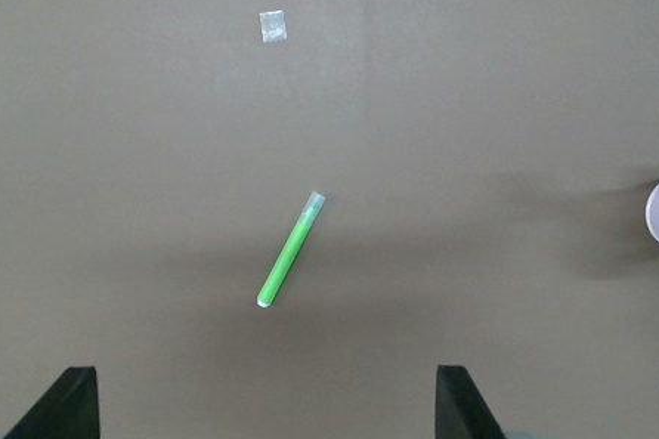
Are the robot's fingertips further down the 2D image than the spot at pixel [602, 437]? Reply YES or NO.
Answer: NO.
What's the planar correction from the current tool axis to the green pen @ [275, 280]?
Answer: Left: 2.0 cm and down: 9.5 cm.
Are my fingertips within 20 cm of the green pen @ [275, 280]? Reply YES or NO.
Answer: NO.
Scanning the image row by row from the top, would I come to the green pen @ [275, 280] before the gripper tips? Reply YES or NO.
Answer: YES.
